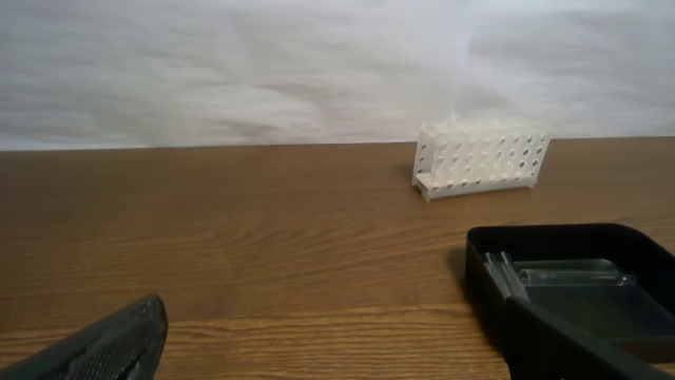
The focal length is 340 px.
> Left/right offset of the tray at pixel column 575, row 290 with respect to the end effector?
Right: 22.8 cm
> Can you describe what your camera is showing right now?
A brown wooden table holds a white holder full of holes and a black container with clear tubes in it, with a white sheet behind and dark gripper fingers at the lower edge.
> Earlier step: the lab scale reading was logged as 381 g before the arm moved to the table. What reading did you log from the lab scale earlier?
The lab scale reading was 381 g.
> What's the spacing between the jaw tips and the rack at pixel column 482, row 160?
Roughly 42.8 cm
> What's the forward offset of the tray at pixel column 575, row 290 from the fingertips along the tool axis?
Roughly 19.8 cm
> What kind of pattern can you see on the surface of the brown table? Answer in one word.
Woodgrain
